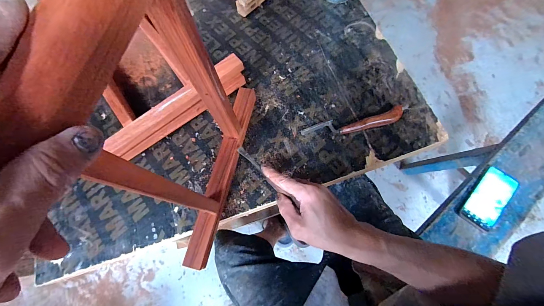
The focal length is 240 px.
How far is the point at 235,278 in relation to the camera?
568 mm

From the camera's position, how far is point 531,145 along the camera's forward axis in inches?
24.19

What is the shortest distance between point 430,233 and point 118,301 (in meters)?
1.21

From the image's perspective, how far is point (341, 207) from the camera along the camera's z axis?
0.34m

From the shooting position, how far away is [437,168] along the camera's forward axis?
35.71 inches

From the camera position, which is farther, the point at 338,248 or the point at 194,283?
the point at 194,283

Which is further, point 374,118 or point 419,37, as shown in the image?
point 419,37

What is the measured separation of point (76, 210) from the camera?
438mm

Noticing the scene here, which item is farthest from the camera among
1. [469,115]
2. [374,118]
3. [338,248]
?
[469,115]

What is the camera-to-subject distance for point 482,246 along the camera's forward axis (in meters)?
0.56

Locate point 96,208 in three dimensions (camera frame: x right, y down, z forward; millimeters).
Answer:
(-323, 101, 437)

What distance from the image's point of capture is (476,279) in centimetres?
27.3

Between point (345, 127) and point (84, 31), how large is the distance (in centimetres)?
39.3

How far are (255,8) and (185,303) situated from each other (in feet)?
3.64

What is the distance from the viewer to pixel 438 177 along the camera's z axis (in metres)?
1.07

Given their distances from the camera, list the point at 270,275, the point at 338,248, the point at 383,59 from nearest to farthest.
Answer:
the point at 338,248
the point at 383,59
the point at 270,275

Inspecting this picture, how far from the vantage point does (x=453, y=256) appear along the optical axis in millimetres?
293

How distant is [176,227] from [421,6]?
5.691 feet

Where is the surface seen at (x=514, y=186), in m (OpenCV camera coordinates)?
(0.604, 0.084, 0.593)

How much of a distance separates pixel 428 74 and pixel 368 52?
96.5 cm

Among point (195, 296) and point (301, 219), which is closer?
point (301, 219)

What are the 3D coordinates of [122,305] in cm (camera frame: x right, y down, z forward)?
(-63.4, 64.4, 100.4)

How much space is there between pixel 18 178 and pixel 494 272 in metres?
0.42
